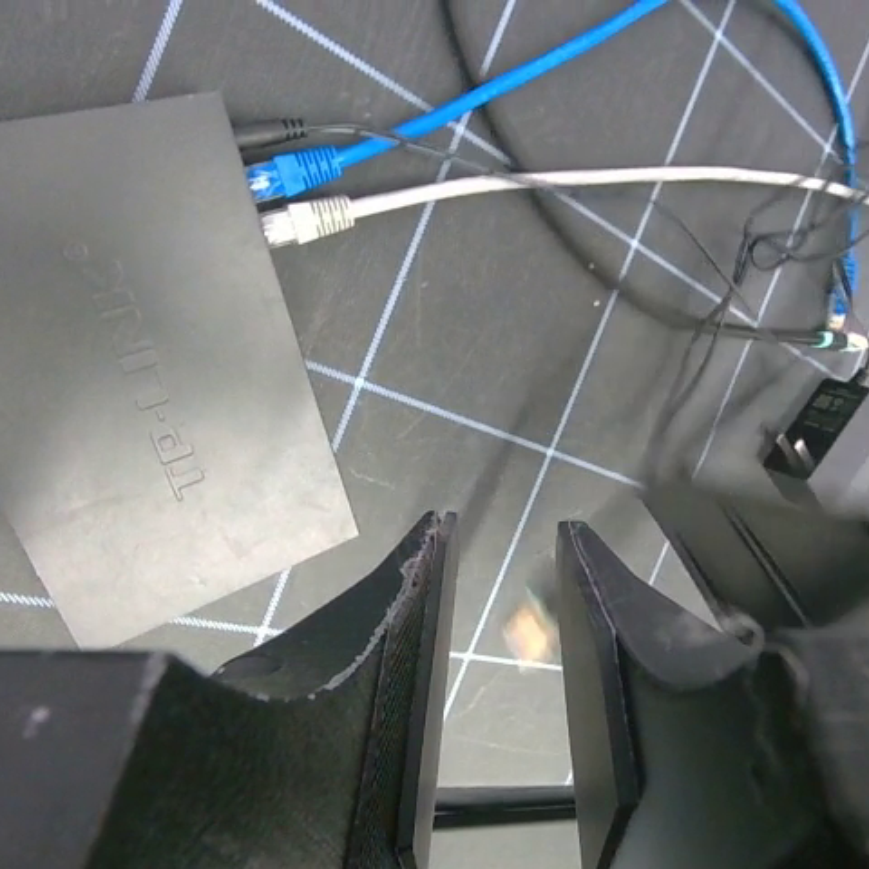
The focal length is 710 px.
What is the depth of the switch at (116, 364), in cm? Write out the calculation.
True size ≈ 15.6 cm
Edges: (38, 118), (193, 606)
Apparent size = sqrt((193 - 38)^2 + (606 - 118)^2) = 512 px
Distance = focal length * true size / apparent size = 710 * 15.6 / 512 = 21.6 cm
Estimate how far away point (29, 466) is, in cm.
21.0
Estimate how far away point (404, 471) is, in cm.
30.6
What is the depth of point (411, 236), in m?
0.282
